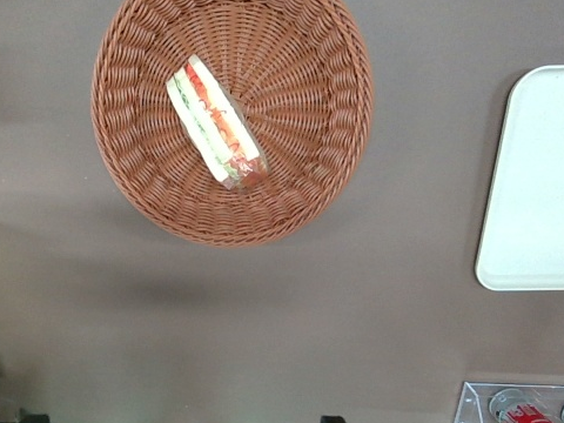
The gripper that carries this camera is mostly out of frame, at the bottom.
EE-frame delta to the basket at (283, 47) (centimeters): 7.9 right, 24.0 up and 36.6 forward
